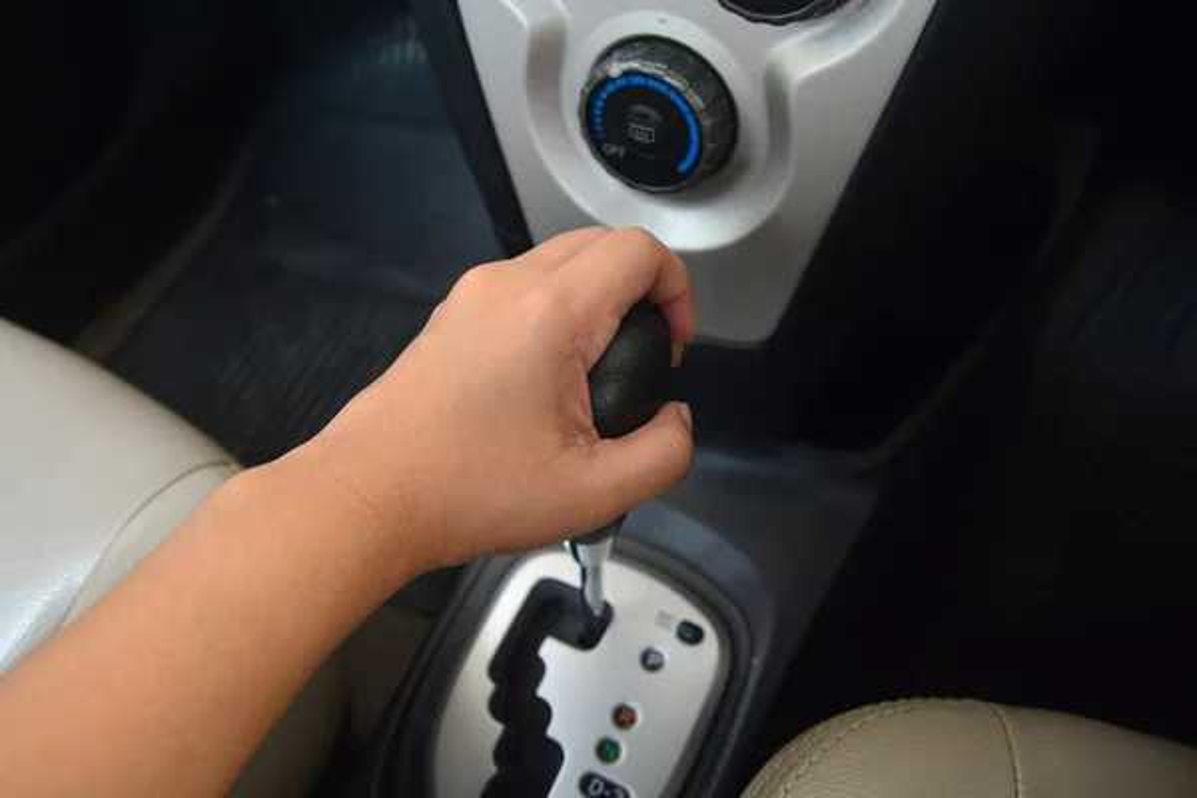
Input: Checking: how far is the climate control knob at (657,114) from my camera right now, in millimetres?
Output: about 699mm
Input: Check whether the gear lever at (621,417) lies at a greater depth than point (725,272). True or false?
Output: false
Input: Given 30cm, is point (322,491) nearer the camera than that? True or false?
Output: false
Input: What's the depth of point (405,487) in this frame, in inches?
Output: about 25.0in
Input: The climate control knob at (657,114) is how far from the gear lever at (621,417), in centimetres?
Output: about 12.3cm
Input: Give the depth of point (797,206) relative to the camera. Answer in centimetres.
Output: about 73.1cm
